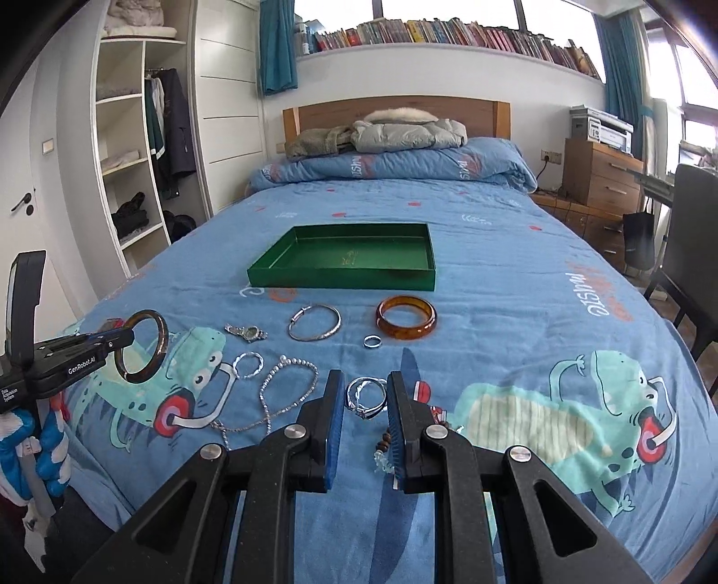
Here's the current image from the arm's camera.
**Question:** Which is nearer to us in this shot, the spot at pixel x=229, y=342 or the spot at pixel x=374, y=93?
**Answer:** The spot at pixel x=229, y=342.

**Question:** Find which of the spot at pixel x=448, y=101 and the spot at pixel x=392, y=496 lies farther from the camera.
**Answer:** The spot at pixel x=448, y=101.

**Question:** Is the spot at pixel x=216, y=187 or the spot at pixel x=315, y=296 the nearer one?
**Answer:** The spot at pixel x=315, y=296.

**Question:** depth of the spot at pixel x=572, y=427
**Answer:** Approximately 7.6 in.

**Question:** How far does the spot at pixel x=448, y=101 sit from the spot at pixel x=374, y=93?
**Answer:** Approximately 19.6 in.

**Question:** How far are the spot at pixel x=216, y=187 and the spot at pixel x=229, y=342 from each other?
**Answer:** Approximately 59.3 in.

